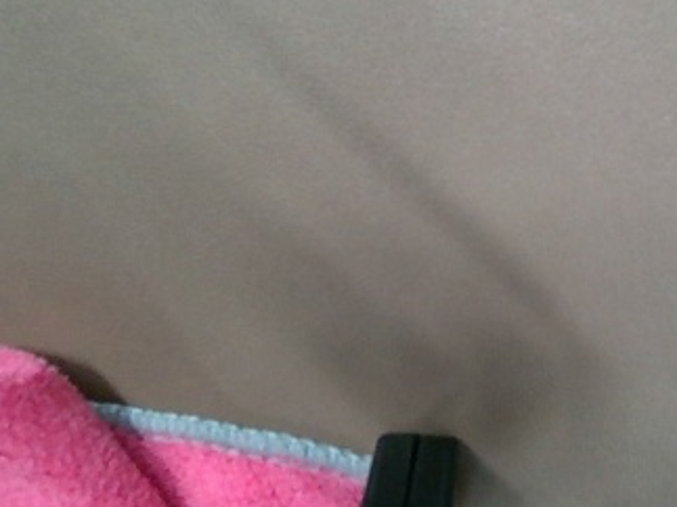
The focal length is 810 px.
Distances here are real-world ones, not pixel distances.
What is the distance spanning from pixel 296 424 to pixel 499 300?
49mm

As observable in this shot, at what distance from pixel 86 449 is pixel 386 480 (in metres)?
0.06

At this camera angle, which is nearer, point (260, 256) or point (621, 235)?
point (621, 235)

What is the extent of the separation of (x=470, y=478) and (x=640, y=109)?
0.08m

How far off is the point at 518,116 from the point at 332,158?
0.117 feet

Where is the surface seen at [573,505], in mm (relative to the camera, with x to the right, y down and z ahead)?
(45, 49, 155)

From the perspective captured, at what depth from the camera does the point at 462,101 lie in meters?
0.14

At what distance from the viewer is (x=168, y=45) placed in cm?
15.8

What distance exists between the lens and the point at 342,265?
0.16 m

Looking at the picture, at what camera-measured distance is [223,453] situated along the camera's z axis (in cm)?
17.2

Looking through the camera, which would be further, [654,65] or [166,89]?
[166,89]

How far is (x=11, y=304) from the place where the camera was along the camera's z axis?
181 mm

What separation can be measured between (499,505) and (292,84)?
0.296 ft

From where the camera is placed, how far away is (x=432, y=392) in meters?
0.16

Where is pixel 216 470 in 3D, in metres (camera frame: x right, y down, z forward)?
(-0.024, 0.043, 0.172)

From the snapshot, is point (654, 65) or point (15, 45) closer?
point (654, 65)

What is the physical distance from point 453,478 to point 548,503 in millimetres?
24

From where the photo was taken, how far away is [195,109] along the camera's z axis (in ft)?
0.52

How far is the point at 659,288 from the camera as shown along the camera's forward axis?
0.459 ft

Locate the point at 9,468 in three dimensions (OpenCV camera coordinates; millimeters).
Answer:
(-61, 40, 169)

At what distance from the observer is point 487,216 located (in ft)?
0.48
